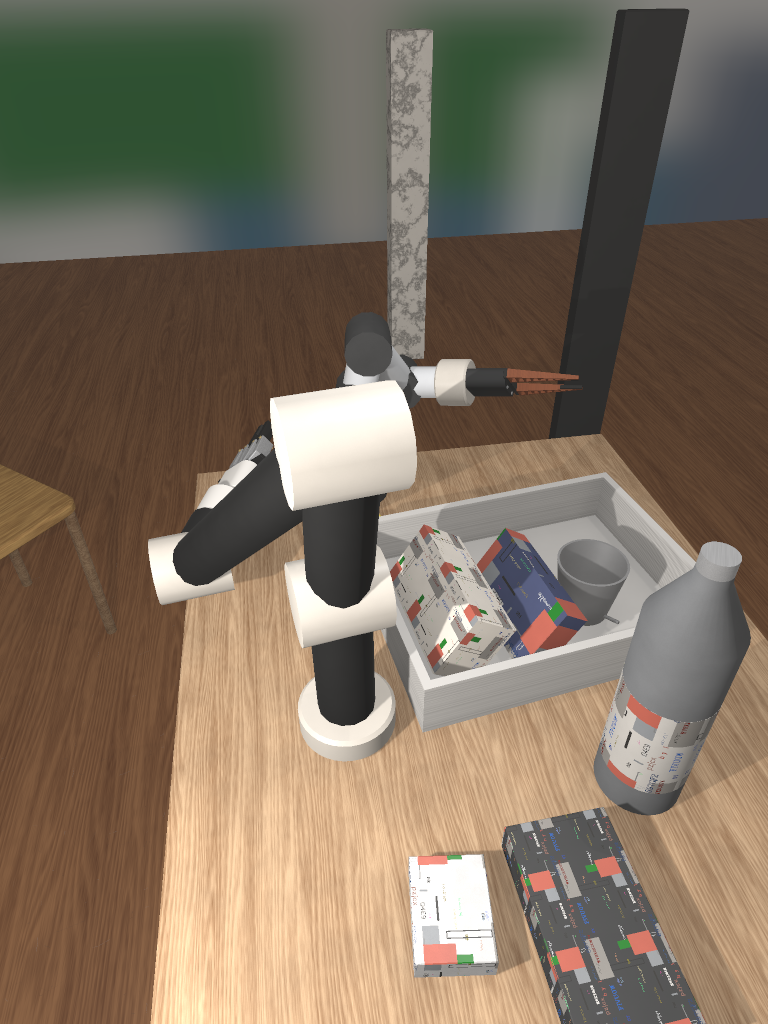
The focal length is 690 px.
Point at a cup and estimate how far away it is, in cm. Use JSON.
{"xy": [592, 570], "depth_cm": 92.0}
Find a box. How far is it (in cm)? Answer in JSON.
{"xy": [529, 596], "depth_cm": 83.2}
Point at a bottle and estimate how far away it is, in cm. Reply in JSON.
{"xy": [673, 683], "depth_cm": 57.7}
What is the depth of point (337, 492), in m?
0.49
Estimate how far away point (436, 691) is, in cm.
73.5
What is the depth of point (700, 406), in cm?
298.3
